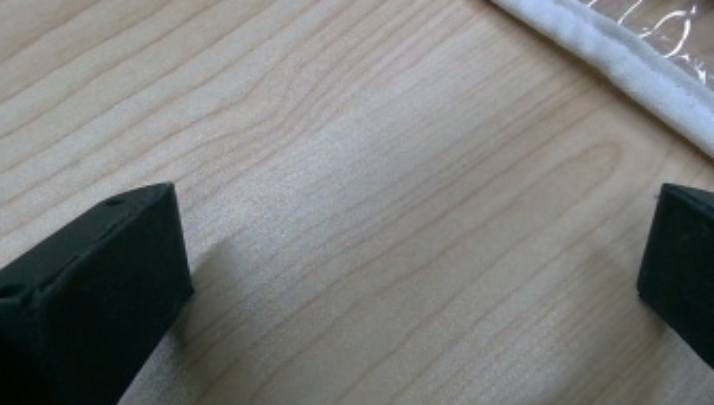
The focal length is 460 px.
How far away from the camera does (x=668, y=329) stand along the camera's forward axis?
3.50 inches

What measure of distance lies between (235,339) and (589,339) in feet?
0.231

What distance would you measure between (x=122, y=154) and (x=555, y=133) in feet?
0.333

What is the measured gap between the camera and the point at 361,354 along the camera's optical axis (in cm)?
9.0

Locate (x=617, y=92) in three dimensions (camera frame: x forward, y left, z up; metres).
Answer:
(0.112, -0.065, 0.027)

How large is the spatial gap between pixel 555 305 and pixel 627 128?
0.049 metres

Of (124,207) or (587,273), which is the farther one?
(587,273)

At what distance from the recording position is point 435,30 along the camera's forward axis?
0.398 ft

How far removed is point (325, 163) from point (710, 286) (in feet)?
0.250

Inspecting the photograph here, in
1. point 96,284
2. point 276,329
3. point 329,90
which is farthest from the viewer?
point 329,90

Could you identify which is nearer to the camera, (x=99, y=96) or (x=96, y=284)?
(x=96, y=284)

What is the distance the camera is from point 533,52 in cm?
11.8

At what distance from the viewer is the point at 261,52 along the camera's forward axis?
0.120 metres

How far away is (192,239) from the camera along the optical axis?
0.101 metres

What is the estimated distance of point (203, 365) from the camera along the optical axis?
9.1 cm

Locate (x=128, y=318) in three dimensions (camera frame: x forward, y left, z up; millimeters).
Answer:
(69, 33, -17)

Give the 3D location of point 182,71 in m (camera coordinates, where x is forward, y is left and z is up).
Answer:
(0.119, 0.043, 0.033)

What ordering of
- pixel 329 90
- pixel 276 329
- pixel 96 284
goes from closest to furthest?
pixel 96 284, pixel 276 329, pixel 329 90

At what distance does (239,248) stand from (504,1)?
3.58 inches

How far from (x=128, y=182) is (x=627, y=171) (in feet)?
0.374

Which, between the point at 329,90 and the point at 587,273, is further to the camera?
the point at 329,90

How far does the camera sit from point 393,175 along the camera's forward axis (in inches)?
4.15

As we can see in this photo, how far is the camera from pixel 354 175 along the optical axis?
0.347ft
